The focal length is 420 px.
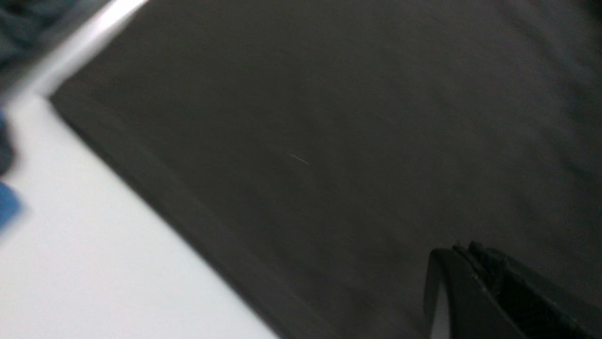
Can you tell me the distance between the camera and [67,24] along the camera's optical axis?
1.105 feet

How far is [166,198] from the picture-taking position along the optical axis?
305 millimetres

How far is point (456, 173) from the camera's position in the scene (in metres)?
0.302

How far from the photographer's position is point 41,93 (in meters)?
0.327

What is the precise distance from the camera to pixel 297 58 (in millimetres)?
324

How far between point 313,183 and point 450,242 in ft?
0.336

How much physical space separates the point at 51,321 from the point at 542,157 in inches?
14.19

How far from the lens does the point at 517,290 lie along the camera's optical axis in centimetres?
9.5

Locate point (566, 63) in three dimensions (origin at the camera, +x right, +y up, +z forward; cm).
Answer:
(19.5, 8.2, 31.5)

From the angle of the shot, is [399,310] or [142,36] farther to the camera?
[142,36]

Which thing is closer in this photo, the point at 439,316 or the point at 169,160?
the point at 439,316

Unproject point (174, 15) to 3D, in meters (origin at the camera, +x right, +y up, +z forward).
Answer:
(-0.100, 0.124, 0.333)

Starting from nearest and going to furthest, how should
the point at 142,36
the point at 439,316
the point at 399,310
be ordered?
the point at 439,316
the point at 399,310
the point at 142,36

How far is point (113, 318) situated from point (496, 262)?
0.879 feet

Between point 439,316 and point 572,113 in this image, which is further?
point 572,113

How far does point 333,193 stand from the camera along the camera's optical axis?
301 millimetres

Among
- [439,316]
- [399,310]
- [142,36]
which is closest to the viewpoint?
[439,316]

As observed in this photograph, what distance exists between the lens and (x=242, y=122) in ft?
1.031

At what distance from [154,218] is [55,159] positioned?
8.9 centimetres

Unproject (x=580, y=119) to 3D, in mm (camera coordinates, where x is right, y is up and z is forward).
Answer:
(200, 40, 308)

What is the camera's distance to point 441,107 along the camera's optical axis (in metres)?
0.313

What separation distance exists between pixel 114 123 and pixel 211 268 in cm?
13.0

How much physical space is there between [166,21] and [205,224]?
16.2 centimetres
